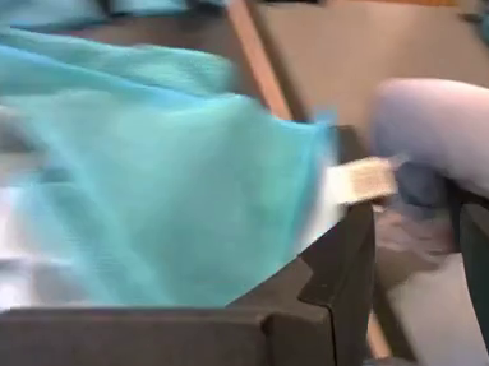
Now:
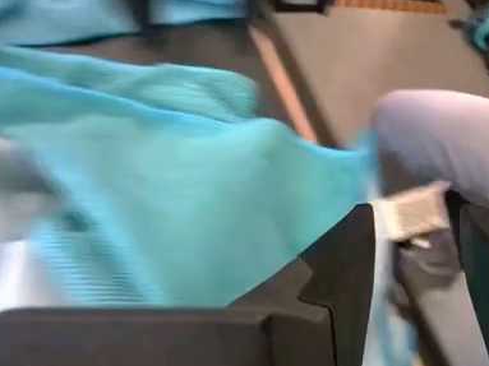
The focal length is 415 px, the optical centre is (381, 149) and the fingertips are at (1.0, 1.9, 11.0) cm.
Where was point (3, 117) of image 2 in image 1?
out of view
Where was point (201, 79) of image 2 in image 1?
[175, 59]
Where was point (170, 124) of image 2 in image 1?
[144, 96]
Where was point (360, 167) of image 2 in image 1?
[317, 138]
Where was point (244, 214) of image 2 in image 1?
[206, 176]
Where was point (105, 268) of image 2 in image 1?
[78, 218]
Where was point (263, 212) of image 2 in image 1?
[229, 176]
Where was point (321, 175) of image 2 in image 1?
[283, 145]
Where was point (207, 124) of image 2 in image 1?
[179, 97]
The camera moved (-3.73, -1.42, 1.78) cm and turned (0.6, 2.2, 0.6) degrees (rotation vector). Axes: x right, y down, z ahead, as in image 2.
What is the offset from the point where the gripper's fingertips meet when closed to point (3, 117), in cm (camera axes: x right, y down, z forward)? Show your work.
Match in image 1: out of view, so can't triangulate
Depth ≈ 22.1 cm
Right of the camera ≈ -20.4 cm
Down from the camera ≈ -1.7 cm
Offset = (right, down, depth) - fingertips = (-20.4, -1.7, 22.1) - (1.0, 1.9, 11.0) = (-21.4, -3.6, 11.1) cm
Would closing now pinch that exact spot? no
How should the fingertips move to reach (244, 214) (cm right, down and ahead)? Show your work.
Match in image 1: (206, 176)
Lens distortion: small
With the camera's turn undone = (206, 176) rotated by (-0.6, -2.2, -0.6) degrees = (187, 183)
Shift in x = 187 - 244 = -57 px
Pixels from centre = 187 - 381 = -194 px
Depth = (focal length × move right - pixels from centre × move ahead) / shift = (415 × (-3.73) - (-194) × 1.78) / (-57) = (-1547.95 - (-345.32)) / (-57) = -1202.63 / (-57) = 21.1 cm
Right of the camera = (x - centre x) × depth / focal length = (244 - 381) × 21.1 / 415 = -7.0 cm
Down from the camera = (y - centre y) × depth / focal length = (214 - 149) × 21.1 / 415 = 3.3 cm
Offset = (right, down, depth) - fingertips = (-7.0, 3.3, 21.1) - (1.0, 1.9, 11.0) = (-8.0, 1.4, 10.1) cm
Would closing now pinch that exact spot? no
